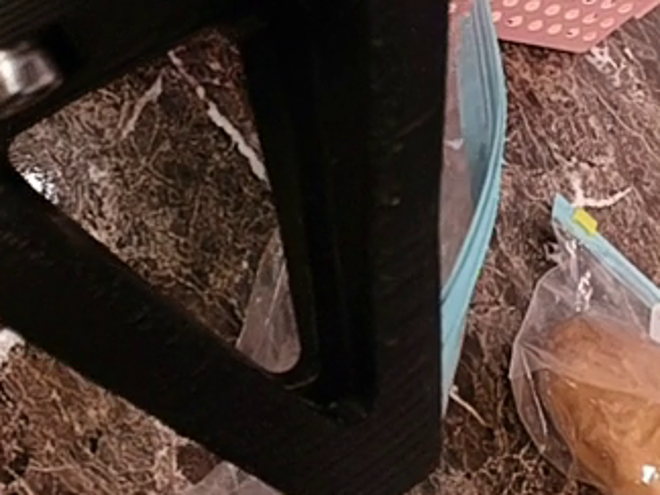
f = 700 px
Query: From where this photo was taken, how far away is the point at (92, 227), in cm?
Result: ~24.6 centimeters
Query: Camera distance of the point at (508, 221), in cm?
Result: ~33.0 centimeters
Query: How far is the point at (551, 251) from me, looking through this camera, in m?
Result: ~0.335 meters
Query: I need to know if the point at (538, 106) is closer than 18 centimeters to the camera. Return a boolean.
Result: false
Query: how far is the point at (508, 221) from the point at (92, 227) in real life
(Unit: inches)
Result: ~7.6 inches
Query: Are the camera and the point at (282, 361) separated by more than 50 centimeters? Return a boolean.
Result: false
